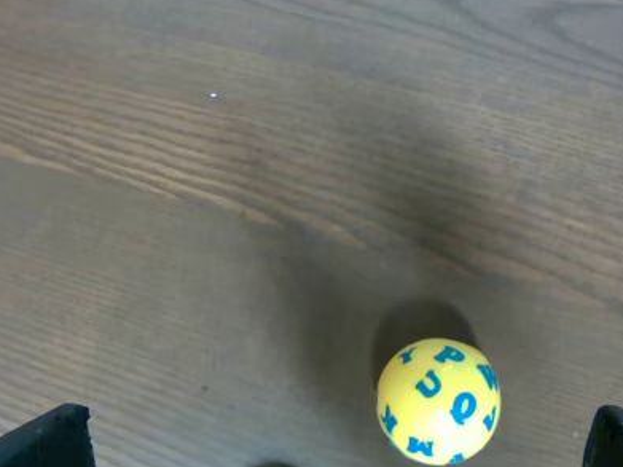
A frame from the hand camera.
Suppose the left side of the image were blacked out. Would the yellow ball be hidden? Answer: no
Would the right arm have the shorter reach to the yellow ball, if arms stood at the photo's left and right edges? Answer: yes
